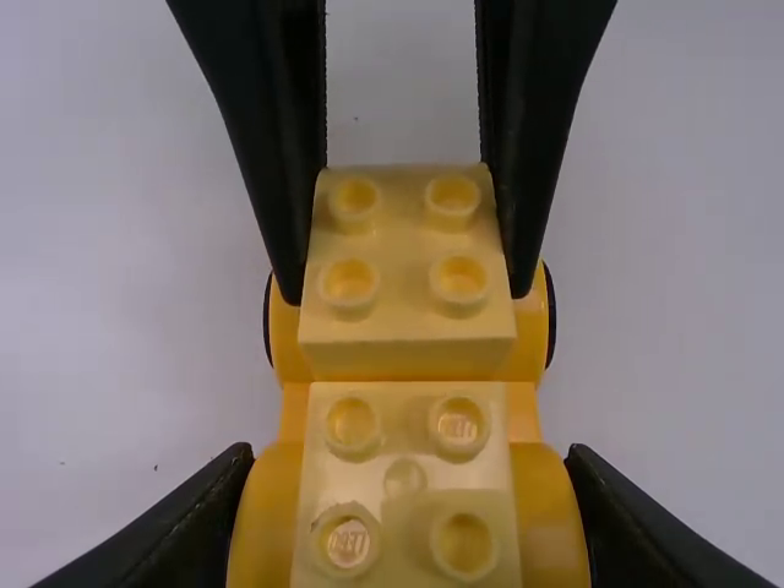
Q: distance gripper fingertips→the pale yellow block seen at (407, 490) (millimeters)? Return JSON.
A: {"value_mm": 25}
